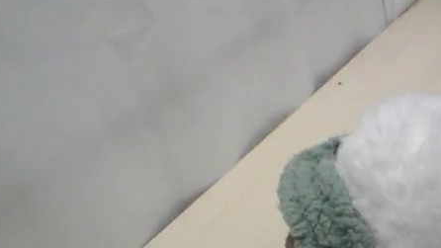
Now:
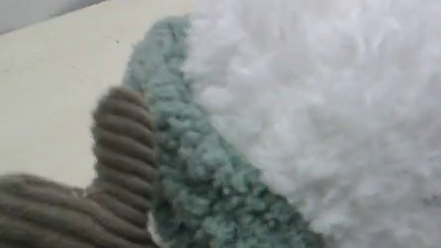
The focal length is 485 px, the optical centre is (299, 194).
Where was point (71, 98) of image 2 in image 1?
[273, 216]
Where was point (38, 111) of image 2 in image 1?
[256, 232]
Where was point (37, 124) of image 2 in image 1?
[259, 242]
